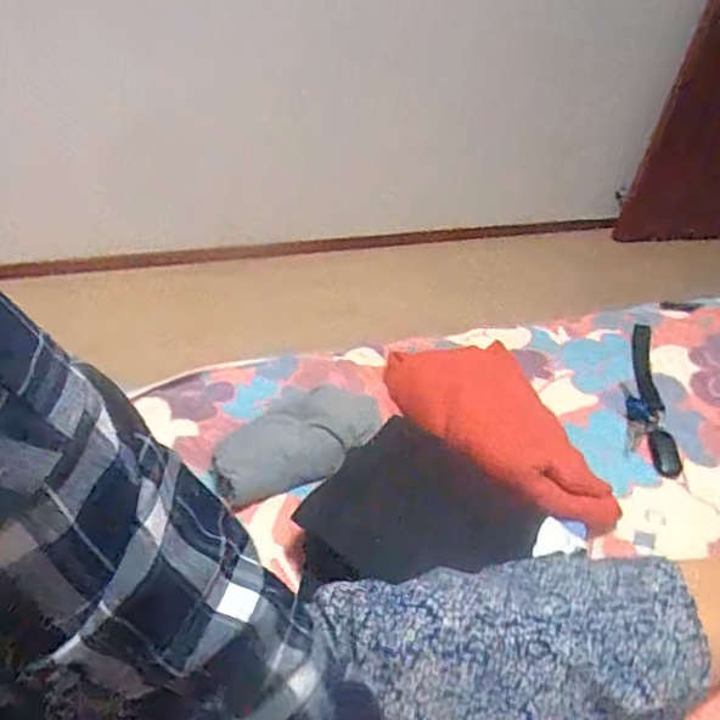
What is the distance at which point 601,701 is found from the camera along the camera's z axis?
1.569 feet

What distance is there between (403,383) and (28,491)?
0.570 meters

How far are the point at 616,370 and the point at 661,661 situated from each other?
0.402 meters

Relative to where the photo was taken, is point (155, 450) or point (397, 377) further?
point (397, 377)

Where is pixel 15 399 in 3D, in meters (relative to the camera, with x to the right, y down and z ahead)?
(-0.108, 0.012, 0.212)

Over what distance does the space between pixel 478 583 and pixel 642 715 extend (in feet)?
0.516

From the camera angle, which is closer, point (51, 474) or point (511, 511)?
point (51, 474)

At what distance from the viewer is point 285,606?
13.36 inches

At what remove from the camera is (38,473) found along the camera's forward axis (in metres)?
0.224

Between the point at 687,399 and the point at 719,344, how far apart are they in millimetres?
124

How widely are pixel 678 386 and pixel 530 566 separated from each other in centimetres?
41.6

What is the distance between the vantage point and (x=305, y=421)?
688mm

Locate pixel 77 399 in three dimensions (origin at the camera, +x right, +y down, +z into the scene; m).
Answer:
(-0.100, 0.014, 0.238)

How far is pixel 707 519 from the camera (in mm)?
697

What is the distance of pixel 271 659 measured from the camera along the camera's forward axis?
0.321 meters

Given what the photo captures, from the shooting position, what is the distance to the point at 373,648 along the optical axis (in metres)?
0.432

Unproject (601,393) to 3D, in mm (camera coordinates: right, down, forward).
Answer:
(289, 40, 809)

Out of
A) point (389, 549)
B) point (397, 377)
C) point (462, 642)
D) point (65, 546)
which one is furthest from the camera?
point (397, 377)

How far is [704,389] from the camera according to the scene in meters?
0.847

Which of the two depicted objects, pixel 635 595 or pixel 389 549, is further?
pixel 389 549

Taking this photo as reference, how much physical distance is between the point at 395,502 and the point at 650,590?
21.9 cm

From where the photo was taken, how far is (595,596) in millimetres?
512

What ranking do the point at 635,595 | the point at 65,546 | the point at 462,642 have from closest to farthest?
the point at 65,546
the point at 462,642
the point at 635,595
